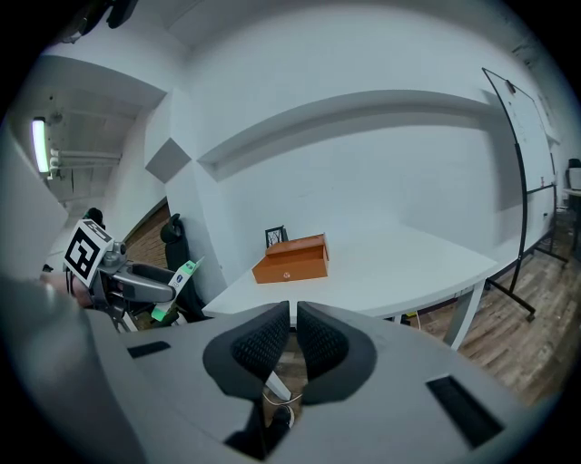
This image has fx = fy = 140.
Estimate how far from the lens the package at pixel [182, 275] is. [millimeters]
Depth: 206mm.

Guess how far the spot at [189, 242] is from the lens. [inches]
I'd say 35.6in.

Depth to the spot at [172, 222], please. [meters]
Approximately 0.731m.

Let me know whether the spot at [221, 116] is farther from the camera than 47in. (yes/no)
no

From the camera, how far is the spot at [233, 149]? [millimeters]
843mm, roughly.

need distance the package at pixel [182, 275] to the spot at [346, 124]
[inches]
approx 41.1in

